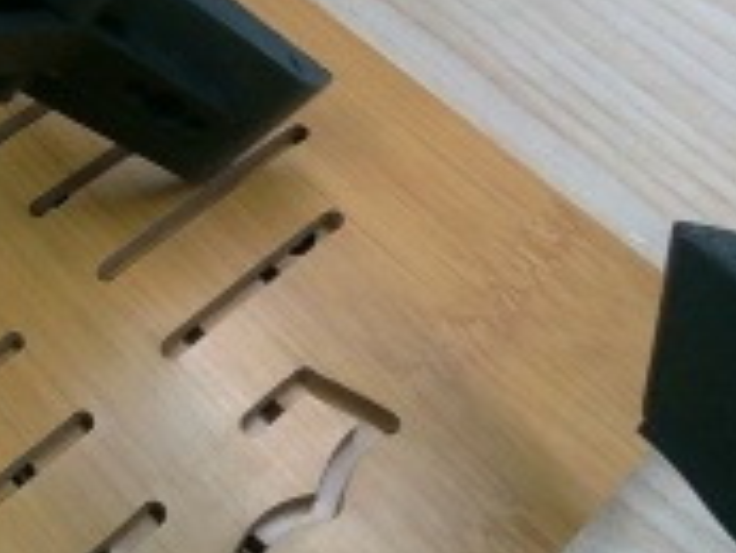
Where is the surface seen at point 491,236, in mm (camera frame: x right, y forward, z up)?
(18, 143, 6)

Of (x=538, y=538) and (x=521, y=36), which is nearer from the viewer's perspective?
(x=538, y=538)

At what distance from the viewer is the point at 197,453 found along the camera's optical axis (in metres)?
0.120

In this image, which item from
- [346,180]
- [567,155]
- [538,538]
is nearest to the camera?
[538,538]

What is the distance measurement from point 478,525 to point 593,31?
0.353 ft

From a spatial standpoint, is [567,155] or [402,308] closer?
[402,308]

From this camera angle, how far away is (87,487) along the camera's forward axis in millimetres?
115

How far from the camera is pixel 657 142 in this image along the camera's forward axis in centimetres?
17.5

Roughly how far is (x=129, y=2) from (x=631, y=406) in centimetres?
8.5

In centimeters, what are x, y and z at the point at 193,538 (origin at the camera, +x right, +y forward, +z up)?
(-2.2, 11.5, -3.2)

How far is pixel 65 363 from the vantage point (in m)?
0.122

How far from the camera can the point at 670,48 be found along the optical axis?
18.8 cm

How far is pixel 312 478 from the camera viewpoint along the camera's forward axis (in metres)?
0.121

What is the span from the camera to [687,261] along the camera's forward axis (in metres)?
0.093

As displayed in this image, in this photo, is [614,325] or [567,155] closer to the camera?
[614,325]

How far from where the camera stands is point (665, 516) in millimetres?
141

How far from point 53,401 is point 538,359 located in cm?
6.7

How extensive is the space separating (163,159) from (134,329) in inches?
0.95

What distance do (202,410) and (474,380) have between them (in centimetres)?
3.8

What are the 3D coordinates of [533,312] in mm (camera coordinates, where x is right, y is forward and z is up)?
(23, 138, -5)

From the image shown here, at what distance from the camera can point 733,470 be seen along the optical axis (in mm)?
89

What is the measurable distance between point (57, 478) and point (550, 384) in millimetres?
67

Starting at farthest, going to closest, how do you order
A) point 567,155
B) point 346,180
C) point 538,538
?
point 567,155 → point 346,180 → point 538,538
